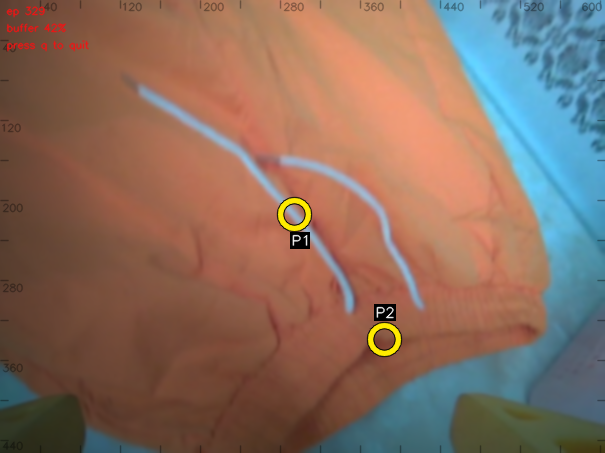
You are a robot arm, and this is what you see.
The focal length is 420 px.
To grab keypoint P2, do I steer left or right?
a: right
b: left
a
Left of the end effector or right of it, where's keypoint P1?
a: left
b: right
b
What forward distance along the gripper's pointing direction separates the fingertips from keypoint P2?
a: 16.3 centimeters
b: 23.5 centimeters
a
